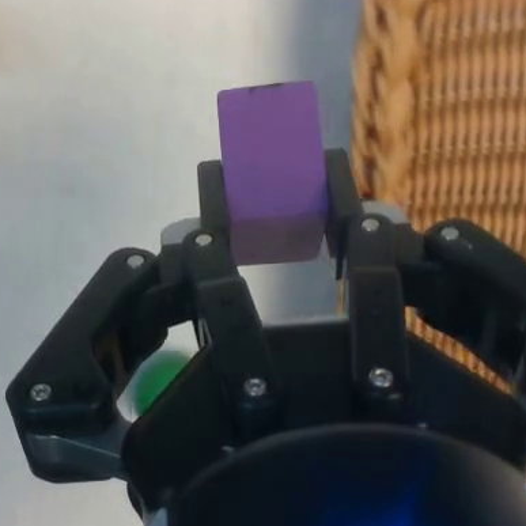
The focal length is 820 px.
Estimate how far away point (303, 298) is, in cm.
42.4
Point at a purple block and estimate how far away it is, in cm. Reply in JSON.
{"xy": [269, 123], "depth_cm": 20.7}
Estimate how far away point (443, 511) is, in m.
0.108
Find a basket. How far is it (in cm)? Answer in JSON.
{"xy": [472, 68], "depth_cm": 36.1}
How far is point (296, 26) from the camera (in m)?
0.360
